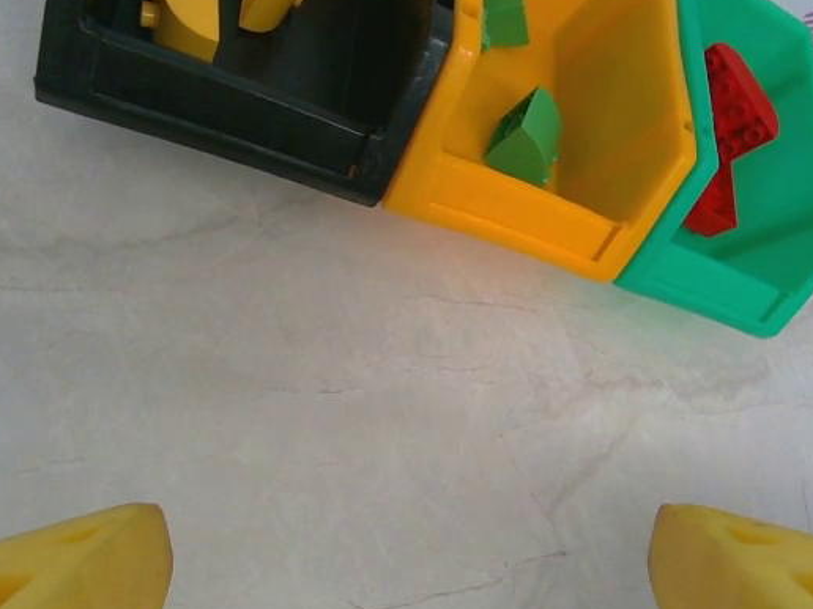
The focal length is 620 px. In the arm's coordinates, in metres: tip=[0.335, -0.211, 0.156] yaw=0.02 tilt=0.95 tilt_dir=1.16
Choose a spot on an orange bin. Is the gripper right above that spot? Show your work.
Orange bin: pixel (601, 51)
Where the gripper would land: (199, 545)
Error right in the picture ≈ 0.166 m
Error up in the picture ≈ 0.241 m
Picture right, in the arm's axes = (cos(yaw), sin(yaw)) = (cos(0.02), sin(0.02)) = (1.000, 0.020)
Picture up, in the arm's axes = (-sin(yaw), cos(yaw)) = (-0.020, 1.000)
Move = error right × picture right + error up × picture up = 0.166 × (1.000, 0.020) + 0.241 × (-0.020, 1.000) = (0.161, 0.244) m
New position = tip + move = (0.335, -0.211) + (0.161, 0.244) = (0.496, 0.033) m
Distance to move = √(0.161² + 0.244²) = 0.292 m
Lined up (within 0.02 m)? 0.292 ≥ 0.02, so no
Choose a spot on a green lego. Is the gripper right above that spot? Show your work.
Green lego: pixel (506, 29)
Where the gripper would land: (199, 545)
Error right in the picture ≈ 0.121 m
Error up in the picture ≈ 0.251 m
Picture right, in the arm's axes = (cos(yaw), sin(yaw)) = (cos(0.02), sin(0.02)) = (1.000, 0.020)
Picture up, in the arm's axes = (-sin(yaw), cos(yaw)) = (-0.020, 1.000)
Move = error right × picture right + error up × picture up = 0.121 × (1.000, 0.020) + 0.251 × (-0.020, 1.000) = (0.116, 0.253) m
New position = tip + move = (0.335, -0.211) + (0.116, 0.253) = (0.451, 0.042) m
Distance to move = √(0.116² + 0.253²) = 0.278 m
Lined up (within 0.02 m)? 0.278 ≥ 0.02, so no
